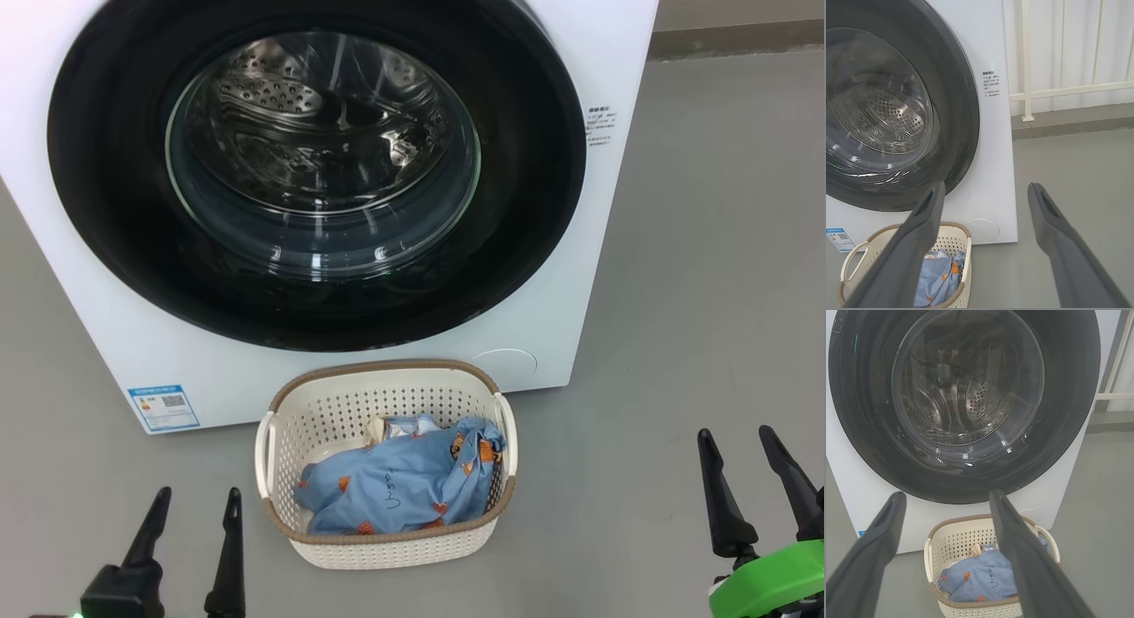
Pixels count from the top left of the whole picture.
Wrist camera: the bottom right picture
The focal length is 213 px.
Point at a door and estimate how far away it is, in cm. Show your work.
Pixel: (859, 438)
Opposite edges: (835, 407), (1090, 407)
Span in the image = 1090 - 835 = 255 px
Actual span ≈ 46.3 cm
Depth = focal length · actual span / span in the image = 213 · 46.3 / 255 = 38.7 cm
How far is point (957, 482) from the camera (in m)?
0.459
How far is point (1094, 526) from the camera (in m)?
0.688
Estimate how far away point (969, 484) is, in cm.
46.5
